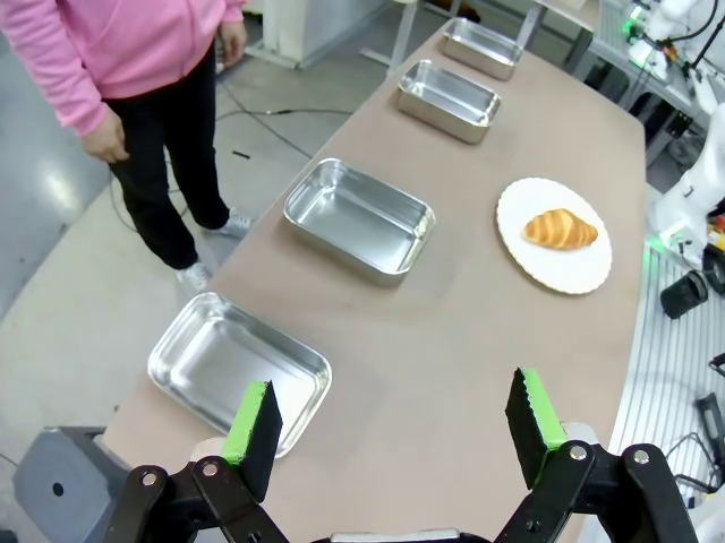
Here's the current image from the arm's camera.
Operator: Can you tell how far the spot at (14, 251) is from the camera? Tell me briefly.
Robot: 1.40 meters.
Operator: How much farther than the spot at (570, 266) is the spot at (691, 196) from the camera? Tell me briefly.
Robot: Something like 0.16 meters.
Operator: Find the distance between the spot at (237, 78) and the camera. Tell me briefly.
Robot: About 2.01 meters.
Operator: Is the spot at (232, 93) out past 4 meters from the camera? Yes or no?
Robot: no
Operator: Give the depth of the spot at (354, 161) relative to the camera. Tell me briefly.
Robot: 0.64 meters from the camera.
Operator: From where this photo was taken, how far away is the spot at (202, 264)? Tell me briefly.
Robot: Looks like 1.47 meters.
